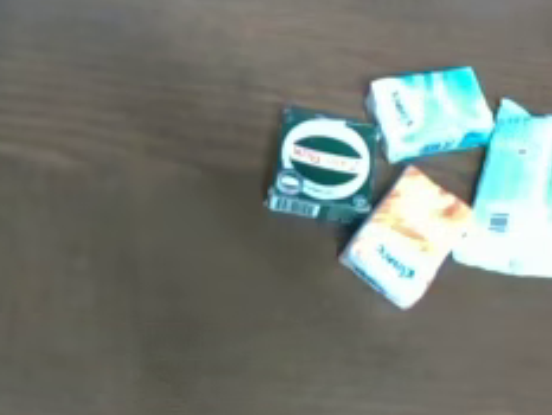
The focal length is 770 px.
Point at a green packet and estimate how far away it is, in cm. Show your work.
Location: (328, 152)
Endpoints: (315, 219), (335, 117)
Size in the image = √((335 - 315)² + (219 - 117)²) = 104 px
Actual size ≈ 6.7 cm
Depth = focal length × actual size / size in the image = 770 × 6.7 / 104 = 49.6 cm
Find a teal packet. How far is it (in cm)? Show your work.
Location: (432, 115)
Endpoints: (378, 122), (487, 101)
Size in the image = √((487 - 378)² + (122 - 101)²) = 111 px
Actual size ≈ 7.5 cm
Depth = focal length × actual size / size in the image = 770 × 7.5 / 111 = 52.0 cm
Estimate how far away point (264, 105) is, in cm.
51.4
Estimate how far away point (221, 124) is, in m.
0.505
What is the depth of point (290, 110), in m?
0.491
